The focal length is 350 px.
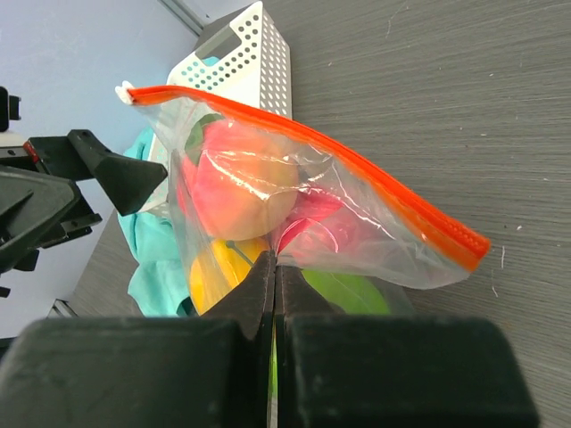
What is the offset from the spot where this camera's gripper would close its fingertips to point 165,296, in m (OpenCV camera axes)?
(-0.160, 0.093, 0.343)

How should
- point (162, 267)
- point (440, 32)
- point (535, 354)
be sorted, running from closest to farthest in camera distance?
point (535, 354), point (440, 32), point (162, 267)

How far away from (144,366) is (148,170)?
31.5 cm

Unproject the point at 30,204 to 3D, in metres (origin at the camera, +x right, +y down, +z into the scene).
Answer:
(-0.171, -0.009, 0.237)

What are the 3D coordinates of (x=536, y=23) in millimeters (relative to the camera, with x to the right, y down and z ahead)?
(231, -175, 313)

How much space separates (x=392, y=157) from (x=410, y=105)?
0.06 meters

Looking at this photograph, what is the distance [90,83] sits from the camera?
2.430 ft

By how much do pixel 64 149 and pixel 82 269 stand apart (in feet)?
1.75

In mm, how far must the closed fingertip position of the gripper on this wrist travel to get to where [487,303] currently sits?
188

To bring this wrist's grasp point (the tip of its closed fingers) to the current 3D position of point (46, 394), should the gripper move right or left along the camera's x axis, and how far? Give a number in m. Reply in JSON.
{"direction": "left", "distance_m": 0.018}

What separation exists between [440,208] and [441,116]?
0.10 m

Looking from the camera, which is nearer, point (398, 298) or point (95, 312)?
point (398, 298)

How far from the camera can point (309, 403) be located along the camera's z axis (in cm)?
3.1

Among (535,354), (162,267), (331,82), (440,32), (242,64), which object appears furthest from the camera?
(242,64)

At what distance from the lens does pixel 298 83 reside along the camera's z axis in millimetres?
504

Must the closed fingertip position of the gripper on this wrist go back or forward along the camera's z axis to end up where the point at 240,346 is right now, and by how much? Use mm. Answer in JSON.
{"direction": "back", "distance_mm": 106}

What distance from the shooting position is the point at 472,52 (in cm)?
34.3

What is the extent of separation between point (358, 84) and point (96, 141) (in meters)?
0.30

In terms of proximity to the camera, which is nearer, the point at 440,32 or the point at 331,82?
the point at 440,32

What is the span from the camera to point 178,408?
0.03 m

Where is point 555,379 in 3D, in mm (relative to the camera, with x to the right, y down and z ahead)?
(169, 99, 213)

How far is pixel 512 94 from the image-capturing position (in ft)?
0.98

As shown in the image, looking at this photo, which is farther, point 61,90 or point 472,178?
point 61,90

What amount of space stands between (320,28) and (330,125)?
0.656 feet

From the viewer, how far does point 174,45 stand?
0.86 meters

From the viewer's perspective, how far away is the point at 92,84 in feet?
2.44

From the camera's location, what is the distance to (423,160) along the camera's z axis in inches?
12.98
